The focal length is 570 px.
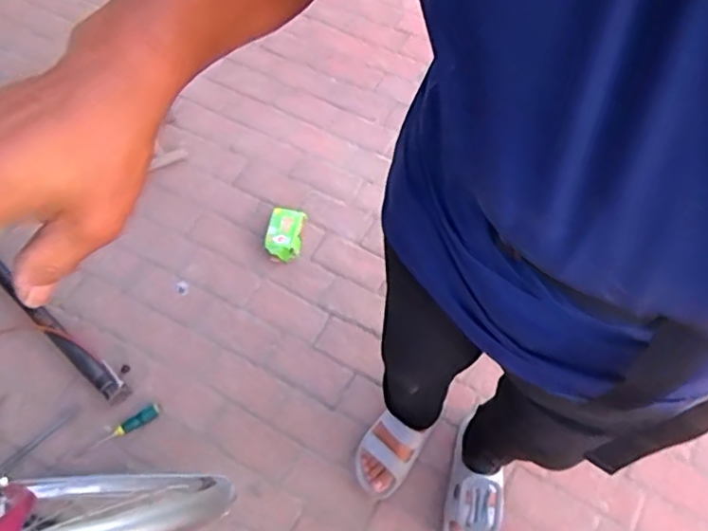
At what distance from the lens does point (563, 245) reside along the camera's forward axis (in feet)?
0.924

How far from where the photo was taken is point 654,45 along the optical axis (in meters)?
0.177

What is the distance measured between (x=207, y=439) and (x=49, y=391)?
0.368m

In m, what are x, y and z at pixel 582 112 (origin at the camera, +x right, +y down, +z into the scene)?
(0.086, -0.057, 0.214)

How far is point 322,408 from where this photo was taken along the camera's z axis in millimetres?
1257

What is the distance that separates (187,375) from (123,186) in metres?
1.057

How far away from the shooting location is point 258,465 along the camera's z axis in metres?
1.195

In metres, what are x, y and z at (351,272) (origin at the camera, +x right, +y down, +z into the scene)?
(-0.007, 0.018, 1.409)

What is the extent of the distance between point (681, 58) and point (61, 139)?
0.248m

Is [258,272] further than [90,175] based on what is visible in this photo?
Yes

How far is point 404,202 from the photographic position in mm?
542

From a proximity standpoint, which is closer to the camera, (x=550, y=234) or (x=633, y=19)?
(x=633, y=19)

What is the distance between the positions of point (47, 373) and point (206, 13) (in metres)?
1.166

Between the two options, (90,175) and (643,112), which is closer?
(643,112)

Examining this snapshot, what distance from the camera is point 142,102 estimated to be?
0.914ft

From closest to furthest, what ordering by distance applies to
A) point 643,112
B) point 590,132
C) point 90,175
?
point 643,112 < point 590,132 < point 90,175

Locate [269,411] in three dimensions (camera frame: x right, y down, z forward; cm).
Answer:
(-18.3, 31.8, 124.1)

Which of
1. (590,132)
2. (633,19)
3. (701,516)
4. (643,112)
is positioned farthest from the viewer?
(701,516)

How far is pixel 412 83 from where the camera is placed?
5.277 feet

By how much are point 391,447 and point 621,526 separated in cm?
51.1

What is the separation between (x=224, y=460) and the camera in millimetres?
1184

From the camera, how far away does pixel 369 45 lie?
1.809 m

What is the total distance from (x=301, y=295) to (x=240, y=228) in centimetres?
24.7
